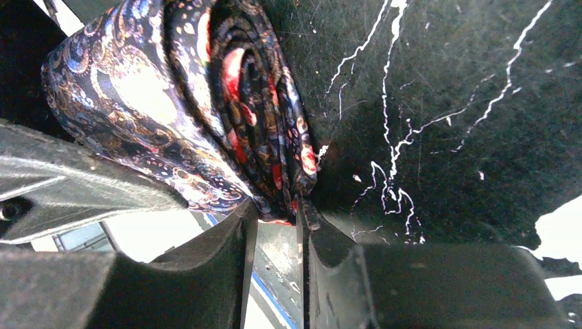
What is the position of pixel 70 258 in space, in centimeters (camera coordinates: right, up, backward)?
(-2.4, -1.0, -3.3)

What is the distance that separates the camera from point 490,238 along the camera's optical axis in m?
0.083

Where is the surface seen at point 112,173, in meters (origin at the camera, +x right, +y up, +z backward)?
(-0.055, -0.002, -0.090)

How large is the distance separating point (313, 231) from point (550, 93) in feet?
0.223

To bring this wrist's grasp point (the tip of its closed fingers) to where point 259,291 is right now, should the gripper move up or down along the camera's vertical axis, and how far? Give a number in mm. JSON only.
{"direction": "down", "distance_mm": 105}

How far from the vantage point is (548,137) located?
63mm

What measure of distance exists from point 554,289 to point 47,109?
0.193 meters

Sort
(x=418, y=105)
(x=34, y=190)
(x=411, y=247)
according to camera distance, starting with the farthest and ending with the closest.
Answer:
(x=34, y=190) > (x=418, y=105) > (x=411, y=247)

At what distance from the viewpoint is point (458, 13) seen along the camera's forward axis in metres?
0.065

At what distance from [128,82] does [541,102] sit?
0.112 meters

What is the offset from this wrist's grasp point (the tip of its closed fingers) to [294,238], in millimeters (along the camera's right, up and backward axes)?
(9, -26, -31)

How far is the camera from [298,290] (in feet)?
0.708

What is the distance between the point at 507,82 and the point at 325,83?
0.180ft

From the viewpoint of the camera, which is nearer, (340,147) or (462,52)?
(462,52)

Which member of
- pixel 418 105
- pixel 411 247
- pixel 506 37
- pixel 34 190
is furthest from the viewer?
pixel 34 190

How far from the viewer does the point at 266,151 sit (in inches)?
4.80

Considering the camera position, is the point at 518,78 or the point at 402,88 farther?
the point at 402,88

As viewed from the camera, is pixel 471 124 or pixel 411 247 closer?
pixel 411 247

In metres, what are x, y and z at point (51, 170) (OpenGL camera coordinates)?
(-0.071, -0.001, -0.087)

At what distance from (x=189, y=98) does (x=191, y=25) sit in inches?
0.85

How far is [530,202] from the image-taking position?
7.1 cm

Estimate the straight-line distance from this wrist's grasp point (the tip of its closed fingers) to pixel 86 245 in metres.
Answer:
2.471

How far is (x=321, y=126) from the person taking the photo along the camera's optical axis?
116 mm

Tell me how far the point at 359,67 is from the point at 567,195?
0.198 feet

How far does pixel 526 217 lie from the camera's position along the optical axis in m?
0.074

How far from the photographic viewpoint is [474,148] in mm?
76

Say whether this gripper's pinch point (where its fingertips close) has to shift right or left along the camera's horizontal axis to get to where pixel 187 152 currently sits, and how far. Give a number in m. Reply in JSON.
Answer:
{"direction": "left", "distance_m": 0.031}
